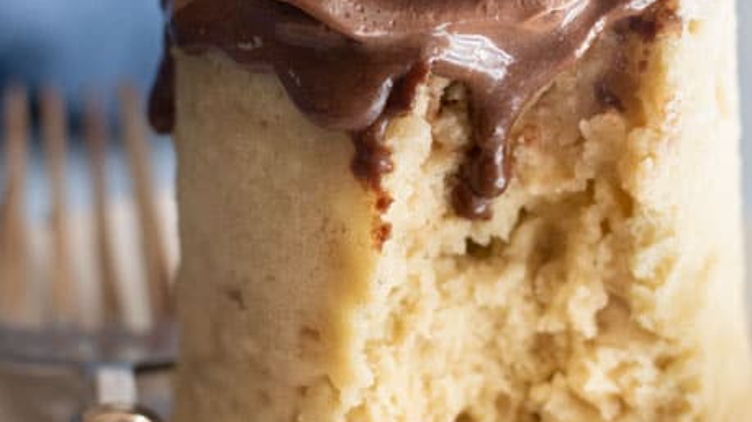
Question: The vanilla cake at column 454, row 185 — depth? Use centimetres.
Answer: about 31.7 cm

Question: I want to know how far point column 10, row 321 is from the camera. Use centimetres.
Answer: about 37.2 cm

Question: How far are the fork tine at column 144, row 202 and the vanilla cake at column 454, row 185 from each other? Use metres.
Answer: about 0.096 m

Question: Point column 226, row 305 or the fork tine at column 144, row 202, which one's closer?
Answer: point column 226, row 305

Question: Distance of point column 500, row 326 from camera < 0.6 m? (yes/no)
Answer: yes

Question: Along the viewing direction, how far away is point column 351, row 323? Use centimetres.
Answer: about 31.3 cm

